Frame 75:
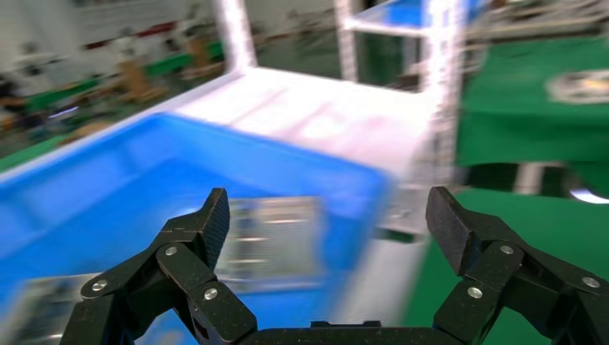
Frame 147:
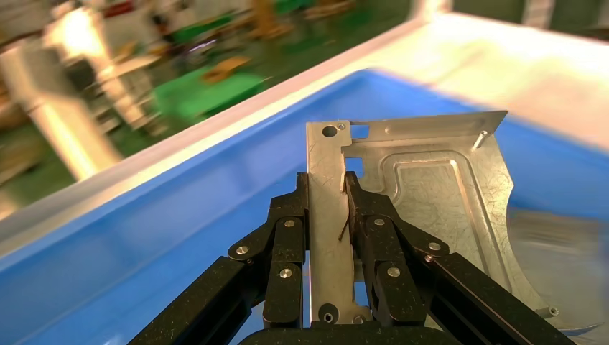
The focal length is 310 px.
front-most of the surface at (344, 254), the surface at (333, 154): The surface at (344, 254)
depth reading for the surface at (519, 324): 7.7 centimeters
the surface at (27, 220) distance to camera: 35.8 centimeters
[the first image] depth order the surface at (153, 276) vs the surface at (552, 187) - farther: The surface at (552, 187)
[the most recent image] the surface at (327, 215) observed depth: 14.8 centimeters
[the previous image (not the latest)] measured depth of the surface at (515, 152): 111.9 centimeters
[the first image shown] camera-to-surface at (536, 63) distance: 139.3 centimeters
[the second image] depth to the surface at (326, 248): 14.0 centimeters
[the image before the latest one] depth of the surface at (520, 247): 10.6 centimeters
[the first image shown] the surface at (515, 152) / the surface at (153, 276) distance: 130.6 centimeters
